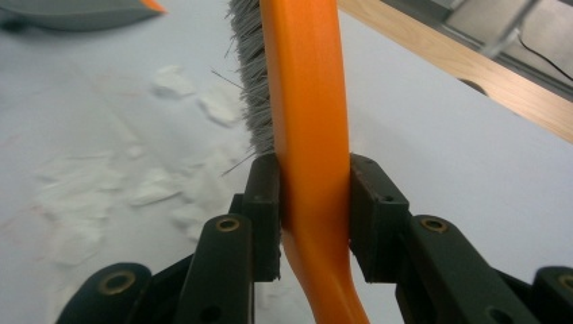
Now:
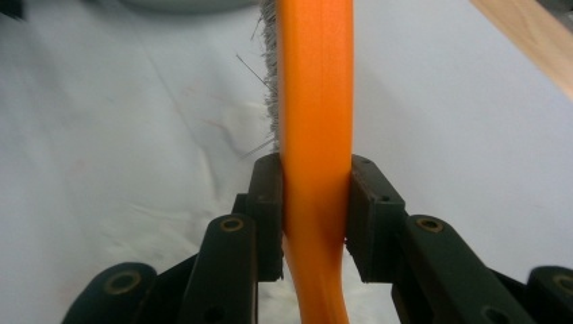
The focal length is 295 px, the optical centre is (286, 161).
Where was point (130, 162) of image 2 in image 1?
[58, 131]
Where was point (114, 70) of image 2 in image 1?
[38, 74]
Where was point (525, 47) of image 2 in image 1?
[360, 18]
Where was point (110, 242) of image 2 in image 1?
[44, 185]
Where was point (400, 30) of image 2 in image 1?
hidden
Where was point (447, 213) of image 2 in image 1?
hidden
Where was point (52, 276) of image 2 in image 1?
out of view
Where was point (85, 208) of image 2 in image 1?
[20, 167]
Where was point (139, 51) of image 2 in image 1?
[59, 59]
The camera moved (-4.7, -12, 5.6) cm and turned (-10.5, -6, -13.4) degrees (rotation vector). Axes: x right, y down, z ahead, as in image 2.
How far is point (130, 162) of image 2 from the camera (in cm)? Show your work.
In image 1: (58, 131)
Lens distortion: small
Without the rotation = (58, 131) rotated by (10.5, 6, 13.4) degrees = (112, 31)
Parallax in y = 31 - 162 = -131 px
Pixels from centre = 31 - 161 = -130 px
Depth = (focal length × move down - pixels from centre × move ahead) / parallax = (295 × (-12) - (-130) × 5.6) / (-131) = (-3540 - (-728)) / (-131) = -2812 / (-131) = 21.5 cm
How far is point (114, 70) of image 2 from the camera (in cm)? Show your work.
In image 1: (38, 74)
Lens distortion: small
Without the rotation = (38, 74) rotated by (10.5, 6, 13.4) degrees = (100, -33)
Parallax in y = -33 - 70 = -103 px
Pixels from centre = -33 - 161 = -194 px
Depth = (focal length × move down - pixels from centre × move ahead) / parallax = (295 × (-12) - (-194) × 5.6) / (-103) = (-3540 - (-1086.4)) / (-103) = -2453.6 / (-103) = 23.8 cm
